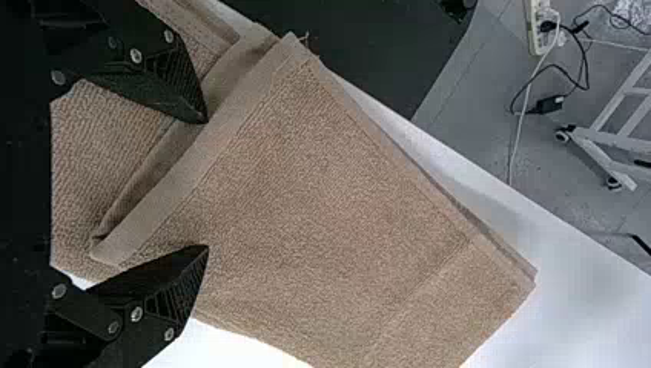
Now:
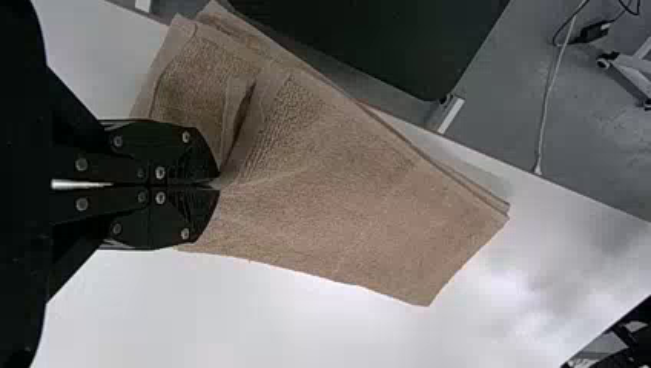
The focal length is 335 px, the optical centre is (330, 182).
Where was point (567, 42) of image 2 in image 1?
[524, 111]
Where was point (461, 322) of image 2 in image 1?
out of view
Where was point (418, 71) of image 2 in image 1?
hidden
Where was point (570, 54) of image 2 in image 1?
[528, 126]
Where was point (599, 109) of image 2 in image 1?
[564, 185]
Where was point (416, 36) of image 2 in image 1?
[358, 64]
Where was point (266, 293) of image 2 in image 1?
out of view
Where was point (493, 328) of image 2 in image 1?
out of view
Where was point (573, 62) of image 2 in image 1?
[532, 135]
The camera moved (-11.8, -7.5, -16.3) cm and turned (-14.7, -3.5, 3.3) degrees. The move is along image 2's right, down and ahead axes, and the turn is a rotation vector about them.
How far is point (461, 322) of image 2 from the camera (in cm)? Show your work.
Match in image 1: out of view, so can't triangulate
Estimated depth ≈ 55.5 cm
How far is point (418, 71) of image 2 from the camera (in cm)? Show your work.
Match in image 1: hidden, so can't triangulate
Estimated depth ≈ 80.0 cm
